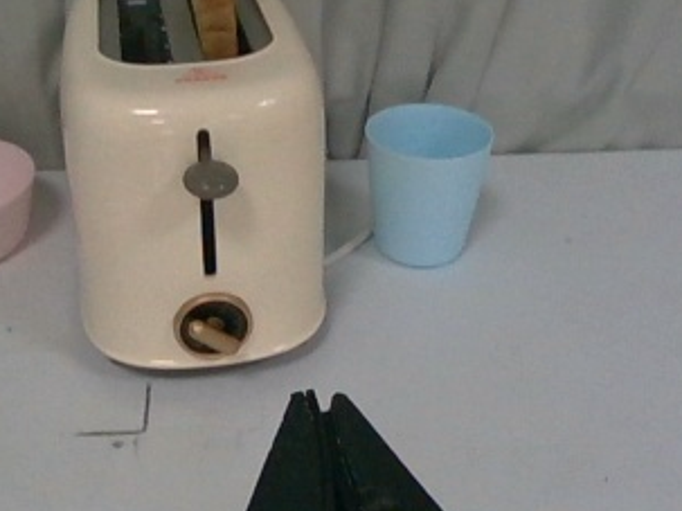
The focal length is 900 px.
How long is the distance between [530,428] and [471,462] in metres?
0.041

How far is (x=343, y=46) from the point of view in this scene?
2.033 ft

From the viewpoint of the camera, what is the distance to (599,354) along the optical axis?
0.523 m

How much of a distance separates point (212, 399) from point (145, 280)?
77 mm

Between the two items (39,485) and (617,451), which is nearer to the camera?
(39,485)

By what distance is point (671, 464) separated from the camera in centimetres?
46.0

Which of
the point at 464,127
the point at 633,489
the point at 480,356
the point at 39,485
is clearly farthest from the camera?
the point at 464,127

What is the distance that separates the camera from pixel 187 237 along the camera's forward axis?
42.1 centimetres

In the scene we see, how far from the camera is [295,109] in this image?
1.371 ft

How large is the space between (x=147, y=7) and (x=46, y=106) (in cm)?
14.4

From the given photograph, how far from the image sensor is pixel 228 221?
1.385 ft

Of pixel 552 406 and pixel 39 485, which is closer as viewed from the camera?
pixel 39 485

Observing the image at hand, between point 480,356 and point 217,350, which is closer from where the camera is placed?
point 217,350

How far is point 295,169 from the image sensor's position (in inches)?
16.92

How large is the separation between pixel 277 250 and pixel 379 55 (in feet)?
0.777

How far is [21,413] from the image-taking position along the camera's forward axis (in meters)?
0.448

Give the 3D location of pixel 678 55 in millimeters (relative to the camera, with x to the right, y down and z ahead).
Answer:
(235, -142, 664)

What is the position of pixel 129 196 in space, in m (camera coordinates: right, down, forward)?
(-0.099, -0.027, 0.409)

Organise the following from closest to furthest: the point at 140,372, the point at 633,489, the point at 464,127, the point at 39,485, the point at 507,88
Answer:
the point at 39,485 → the point at 633,489 → the point at 140,372 → the point at 464,127 → the point at 507,88

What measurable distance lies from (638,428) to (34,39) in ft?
1.412

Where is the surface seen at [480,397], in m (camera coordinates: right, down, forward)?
(0.071, 0.073, 0.487)

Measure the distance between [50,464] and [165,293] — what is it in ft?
0.324

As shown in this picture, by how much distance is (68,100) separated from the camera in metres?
0.415
